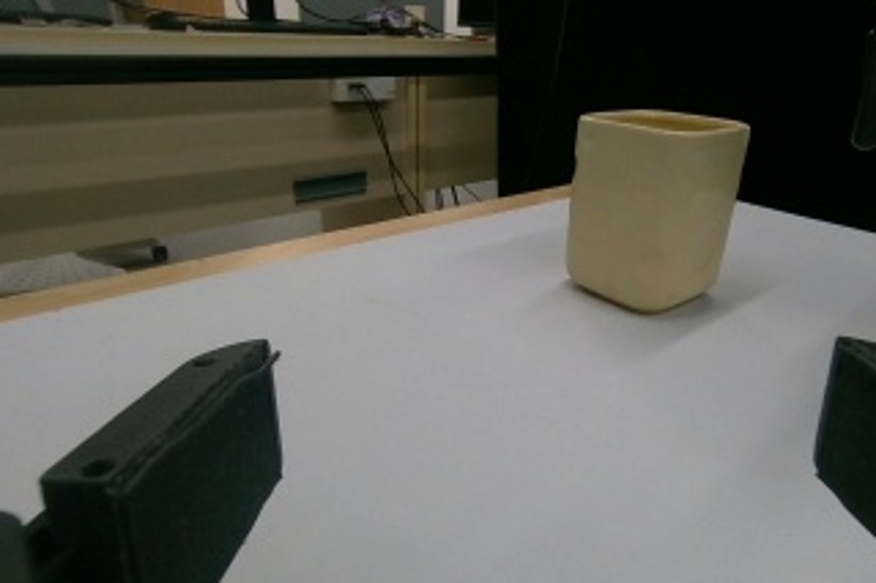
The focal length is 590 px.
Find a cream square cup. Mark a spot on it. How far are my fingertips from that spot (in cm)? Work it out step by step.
Where the fingertips would meet: at (536, 362), depth ≈ 11.2 cm
Cream square cup: at (652, 206), depth ≈ 32.6 cm
Ahead = object depth - fingertip depth = 32.6 - 11.2 = 21.4 cm
Right of the fingertips ≈ 8.4 cm
Down from the fingertips ≈ -7.3 cm
Straight-line distance = sqrt(ahead^2 + right^2 + down^2) = sqrt(21.4^2 + 8.4^2 + (-7.3)^2) = 24.1 cm
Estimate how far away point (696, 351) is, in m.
0.321
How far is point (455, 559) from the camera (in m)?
0.188
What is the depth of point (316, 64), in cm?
110.4
